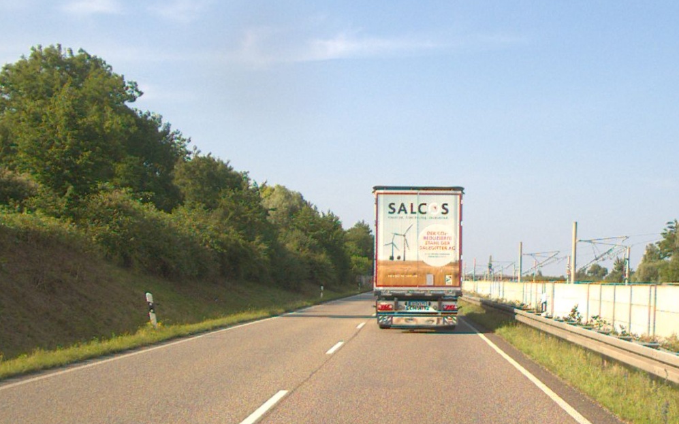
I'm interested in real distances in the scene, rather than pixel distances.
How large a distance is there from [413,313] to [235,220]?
40.5 m

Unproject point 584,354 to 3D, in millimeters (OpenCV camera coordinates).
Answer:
(4270, 2374, 18814)

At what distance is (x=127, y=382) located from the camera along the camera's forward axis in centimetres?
1580

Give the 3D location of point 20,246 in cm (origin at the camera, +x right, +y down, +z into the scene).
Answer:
(-945, 102, 3384)

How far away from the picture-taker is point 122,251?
152ft

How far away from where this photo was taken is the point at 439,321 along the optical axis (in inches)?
1209

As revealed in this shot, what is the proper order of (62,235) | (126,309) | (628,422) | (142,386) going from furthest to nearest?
(62,235) > (126,309) > (142,386) > (628,422)

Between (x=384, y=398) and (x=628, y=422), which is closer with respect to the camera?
(x=628, y=422)

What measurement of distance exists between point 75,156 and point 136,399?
1176 inches

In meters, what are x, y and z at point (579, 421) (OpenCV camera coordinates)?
(2.60, 2.16, 11.67)

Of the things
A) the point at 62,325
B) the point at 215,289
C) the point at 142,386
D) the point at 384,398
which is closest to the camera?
the point at 384,398

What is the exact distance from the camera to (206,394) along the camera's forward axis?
47.2 feet

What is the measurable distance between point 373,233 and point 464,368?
12.1m

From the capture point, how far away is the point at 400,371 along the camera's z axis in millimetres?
18316

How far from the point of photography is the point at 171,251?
170 feet

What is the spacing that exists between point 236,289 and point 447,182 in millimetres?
33953

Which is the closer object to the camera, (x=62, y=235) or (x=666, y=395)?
(x=666, y=395)

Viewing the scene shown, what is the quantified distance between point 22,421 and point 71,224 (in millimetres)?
28924

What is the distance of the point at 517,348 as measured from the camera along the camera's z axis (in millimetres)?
24440

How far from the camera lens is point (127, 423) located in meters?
11.4

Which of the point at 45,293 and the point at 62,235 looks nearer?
the point at 45,293

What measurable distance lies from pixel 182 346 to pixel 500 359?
710 cm

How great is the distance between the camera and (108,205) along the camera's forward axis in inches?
1902
